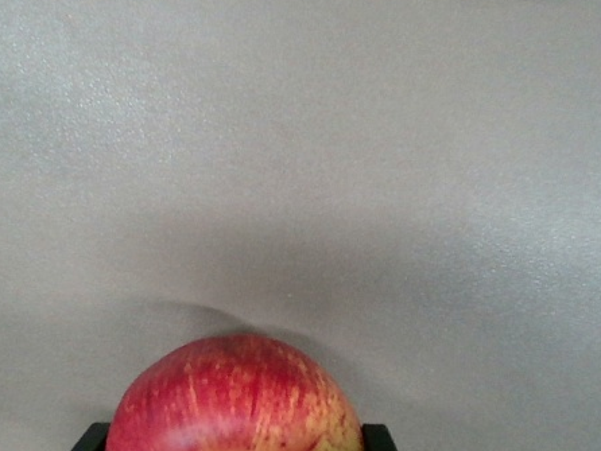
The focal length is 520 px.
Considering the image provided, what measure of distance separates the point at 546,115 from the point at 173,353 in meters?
0.15

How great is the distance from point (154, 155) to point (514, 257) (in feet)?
0.42

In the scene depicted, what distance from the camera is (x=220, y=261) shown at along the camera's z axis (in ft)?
0.58

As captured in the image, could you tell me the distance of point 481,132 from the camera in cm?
18.2

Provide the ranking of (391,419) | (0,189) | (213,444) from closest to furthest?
(213,444) → (0,189) → (391,419)

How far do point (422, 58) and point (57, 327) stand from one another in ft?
0.50

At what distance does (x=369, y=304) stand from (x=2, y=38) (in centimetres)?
14.8

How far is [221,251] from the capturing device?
17.6cm

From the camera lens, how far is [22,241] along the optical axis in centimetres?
16.8

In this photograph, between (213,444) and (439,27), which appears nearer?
(213,444)

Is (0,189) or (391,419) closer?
(0,189)

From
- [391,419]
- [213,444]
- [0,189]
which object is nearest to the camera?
[213,444]

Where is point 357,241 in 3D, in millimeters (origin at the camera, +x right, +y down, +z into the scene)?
(19, 6, 181)

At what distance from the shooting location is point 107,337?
17.3 centimetres

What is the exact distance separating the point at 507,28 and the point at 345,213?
80 mm

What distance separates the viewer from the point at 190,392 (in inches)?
4.82

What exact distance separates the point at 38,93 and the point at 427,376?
0.16 m

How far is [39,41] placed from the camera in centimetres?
16.4

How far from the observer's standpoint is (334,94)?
0.18 meters

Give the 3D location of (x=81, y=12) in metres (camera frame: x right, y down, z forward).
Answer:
(-0.069, -0.067, 0.165)

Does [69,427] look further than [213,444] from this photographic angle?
Yes

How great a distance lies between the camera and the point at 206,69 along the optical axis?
171 mm

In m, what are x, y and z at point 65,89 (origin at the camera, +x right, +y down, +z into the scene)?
(-0.075, -0.043, 0.166)
